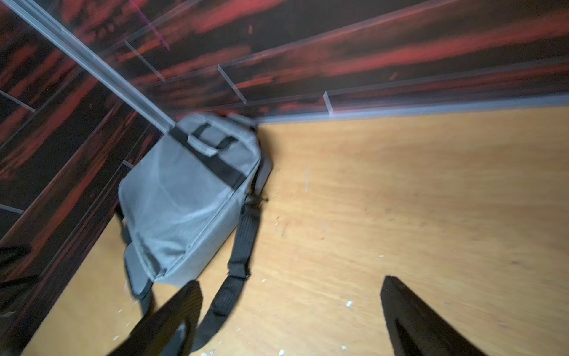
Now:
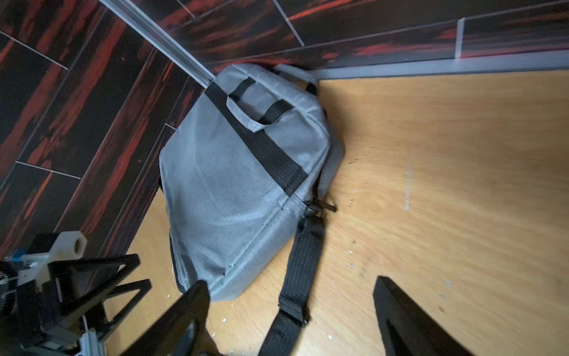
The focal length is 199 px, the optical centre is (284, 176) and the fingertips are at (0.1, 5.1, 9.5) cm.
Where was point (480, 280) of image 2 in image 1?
[338, 218]
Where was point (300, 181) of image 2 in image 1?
[242, 180]
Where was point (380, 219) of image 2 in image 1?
[293, 200]
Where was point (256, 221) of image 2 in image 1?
[211, 212]
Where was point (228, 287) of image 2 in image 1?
[188, 261]
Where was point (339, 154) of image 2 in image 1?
[269, 166]
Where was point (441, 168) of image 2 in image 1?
[321, 167]
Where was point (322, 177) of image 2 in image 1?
[258, 179]
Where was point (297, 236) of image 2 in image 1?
[240, 217]
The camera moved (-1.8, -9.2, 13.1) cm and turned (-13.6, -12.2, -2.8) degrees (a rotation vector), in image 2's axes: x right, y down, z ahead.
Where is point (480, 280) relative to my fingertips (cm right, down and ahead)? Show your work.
Same point in image 1: (338, 218)
Lens distortion: small
Without the rotation = (338, 218) rotated by (13.6, 12.2, 2.8) degrees = (384, 175)
Shift in y = 175 − 280 = -105 px
Pixels from centre = 175 − 176 = -1 px
Depth = (focal length × move down − pixels from centre × move ahead) / shift = (199 × (-9.2) − (-1) × 13.1) / (-105) = (-1830.8 − (-13.1)) / (-105) = -1817.7 / (-105) = 17.3 cm
Right of the camera ≈ 17.1 cm
Down from the camera ≈ 8.4 cm
From the fingertips = (right, down, depth) − fingertips = (17.1, 8.4, 17.3) − (0.1, 5.1, 9.5) = (17.0, 3.3, 7.8) cm
Between the fingers? no
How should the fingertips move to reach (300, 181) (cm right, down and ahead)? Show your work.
Same point in image 1: (242, 180)
Lens distortion: small
Without the rotation = (242, 180) rotated by (13.6, 12.2, 2.8) degrees = (286, 131)
Shift in y = 131 − 181 = -50 px
Pixels from centre = 131 − 176 = -45 px
Depth = (focal length × move down − pixels from centre × move ahead) / shift = (199 × (-9.2) − (-45) × 13.1) / (-50) = (-1830.8 − (-589.5)) / (-50) = -1241.3 / (-50) = 24.8 cm
Right of the camera ≈ 2.1 cm
Down from the camera ≈ 0.5 cm
From the fingertips = (right, down, depth) − fingertips = (2.1, 0.5, 24.8) − (0.1, 5.1, 9.5) = (2.0, -4.6, 15.3) cm
Between the fingers? no
